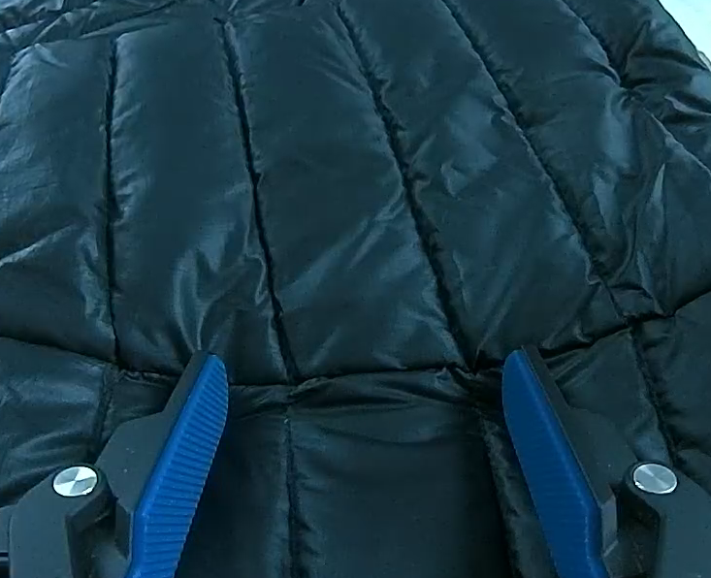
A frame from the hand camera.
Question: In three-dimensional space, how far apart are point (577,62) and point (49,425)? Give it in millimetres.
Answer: 169 millimetres

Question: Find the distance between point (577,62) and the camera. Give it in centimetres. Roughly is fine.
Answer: 16 centimetres

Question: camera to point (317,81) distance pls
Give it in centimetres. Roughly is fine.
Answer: 16 centimetres

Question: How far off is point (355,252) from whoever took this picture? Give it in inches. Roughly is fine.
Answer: 5 inches

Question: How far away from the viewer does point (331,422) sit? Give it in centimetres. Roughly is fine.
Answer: 11 centimetres

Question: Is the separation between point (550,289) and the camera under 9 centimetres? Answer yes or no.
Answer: no

